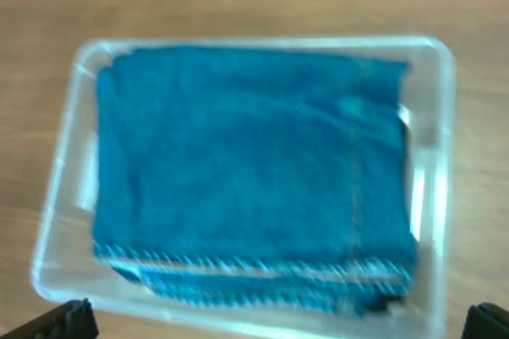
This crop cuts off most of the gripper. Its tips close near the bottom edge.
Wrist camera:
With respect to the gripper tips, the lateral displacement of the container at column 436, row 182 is 132 mm right.
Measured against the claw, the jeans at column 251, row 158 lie left.
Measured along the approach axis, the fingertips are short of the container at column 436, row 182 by 234 mm.
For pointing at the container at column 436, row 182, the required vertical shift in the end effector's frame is down.
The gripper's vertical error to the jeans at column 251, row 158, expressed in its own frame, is 67 mm down.
